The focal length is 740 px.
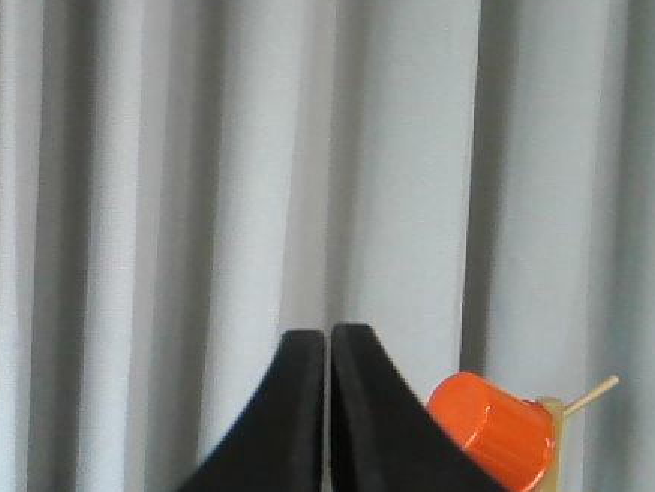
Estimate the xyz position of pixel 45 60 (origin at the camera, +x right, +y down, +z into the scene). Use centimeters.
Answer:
(-22.4, -14.8, 58.7)

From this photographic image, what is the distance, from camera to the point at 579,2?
25.71 inches

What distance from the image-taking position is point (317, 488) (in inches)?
3.72

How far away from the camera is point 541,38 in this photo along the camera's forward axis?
66.6 centimetres

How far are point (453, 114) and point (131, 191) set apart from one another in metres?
0.280

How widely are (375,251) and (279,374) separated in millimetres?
584

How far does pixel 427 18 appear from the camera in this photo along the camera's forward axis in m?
0.629

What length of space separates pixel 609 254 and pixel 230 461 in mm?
749

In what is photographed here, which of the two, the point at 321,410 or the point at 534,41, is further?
the point at 534,41

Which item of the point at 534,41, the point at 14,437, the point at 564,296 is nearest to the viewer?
the point at 14,437

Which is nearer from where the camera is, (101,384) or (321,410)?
(321,410)

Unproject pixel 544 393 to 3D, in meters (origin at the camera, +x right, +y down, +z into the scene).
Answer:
(0.215, 0.145, 0.744)

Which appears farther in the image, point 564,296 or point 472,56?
point 564,296

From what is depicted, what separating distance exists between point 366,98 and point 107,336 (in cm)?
30.0

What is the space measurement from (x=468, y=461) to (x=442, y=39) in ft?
1.943

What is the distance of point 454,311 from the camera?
2.215 feet

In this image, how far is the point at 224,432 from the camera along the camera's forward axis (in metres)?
0.669

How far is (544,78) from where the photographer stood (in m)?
0.672

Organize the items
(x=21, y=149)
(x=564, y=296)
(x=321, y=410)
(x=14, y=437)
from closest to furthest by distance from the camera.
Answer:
1. (x=321, y=410)
2. (x=21, y=149)
3. (x=14, y=437)
4. (x=564, y=296)

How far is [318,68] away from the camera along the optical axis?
633 mm

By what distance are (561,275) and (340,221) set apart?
0.714 ft

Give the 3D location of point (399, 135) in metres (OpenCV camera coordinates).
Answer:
(0.064, -0.098, 0.653)

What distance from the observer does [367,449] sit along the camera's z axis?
82 millimetres
